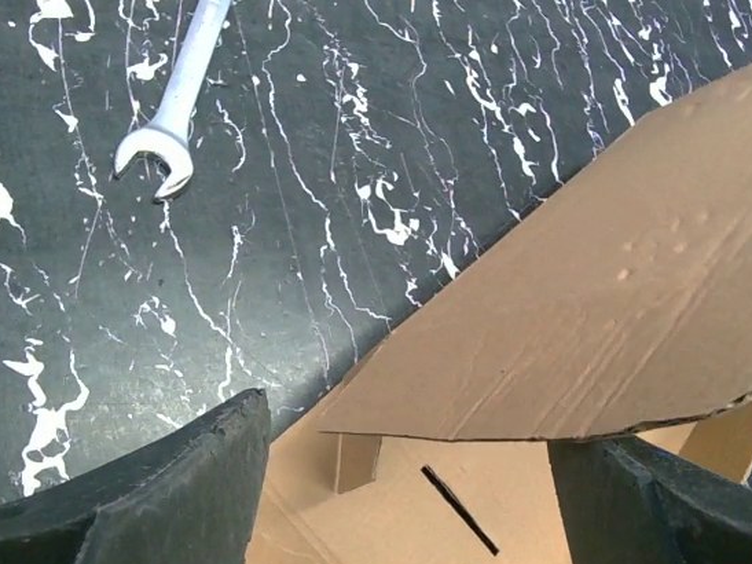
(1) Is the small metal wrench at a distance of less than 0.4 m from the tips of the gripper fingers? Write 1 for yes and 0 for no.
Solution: 1
